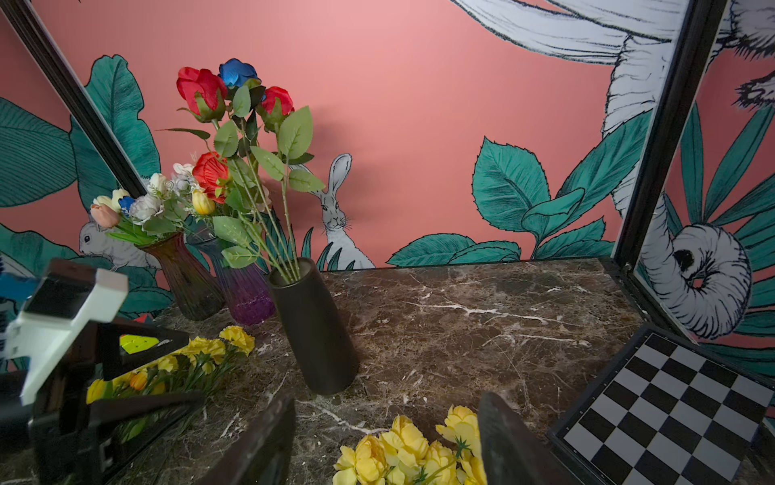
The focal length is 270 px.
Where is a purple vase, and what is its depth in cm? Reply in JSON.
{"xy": [243, 283], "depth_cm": 60.2}
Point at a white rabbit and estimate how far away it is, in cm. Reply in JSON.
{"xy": [335, 219], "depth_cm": 71.8}
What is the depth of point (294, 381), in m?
0.495
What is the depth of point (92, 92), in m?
0.637
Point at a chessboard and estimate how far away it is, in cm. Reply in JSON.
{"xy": [666, 420], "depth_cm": 31.2}
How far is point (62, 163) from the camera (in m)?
0.616
